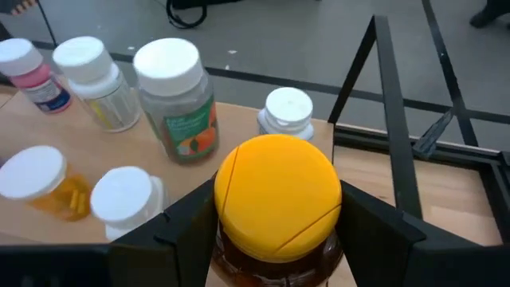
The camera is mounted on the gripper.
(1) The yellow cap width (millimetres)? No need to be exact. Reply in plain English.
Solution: About 44 mm.
